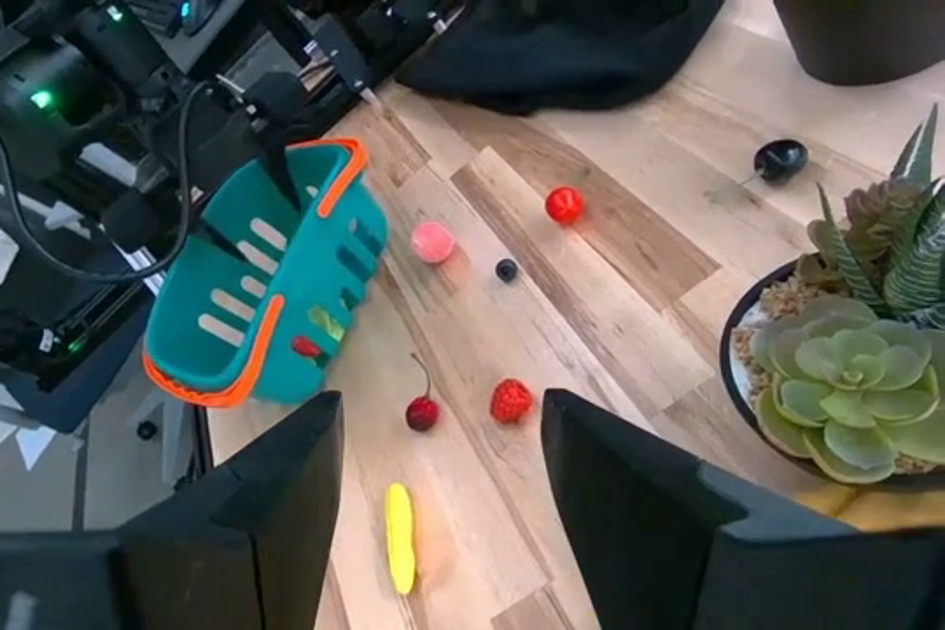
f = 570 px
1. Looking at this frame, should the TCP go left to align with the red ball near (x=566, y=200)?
No
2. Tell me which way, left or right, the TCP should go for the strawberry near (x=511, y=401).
Right
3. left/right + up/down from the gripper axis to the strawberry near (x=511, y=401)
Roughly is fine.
Right by 0.06 meters, down by 0.11 meters
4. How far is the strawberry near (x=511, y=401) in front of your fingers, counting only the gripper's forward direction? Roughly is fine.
About 0.21 meters
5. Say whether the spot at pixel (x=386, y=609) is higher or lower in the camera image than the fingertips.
Lower
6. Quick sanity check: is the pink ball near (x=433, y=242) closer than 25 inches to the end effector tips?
Yes
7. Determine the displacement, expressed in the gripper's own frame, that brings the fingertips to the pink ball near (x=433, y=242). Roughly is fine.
Right by 0.02 meters, down by 0.05 meters, forward by 0.34 meters
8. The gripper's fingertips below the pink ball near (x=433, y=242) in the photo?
Yes
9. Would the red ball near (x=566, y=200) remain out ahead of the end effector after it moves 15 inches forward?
No
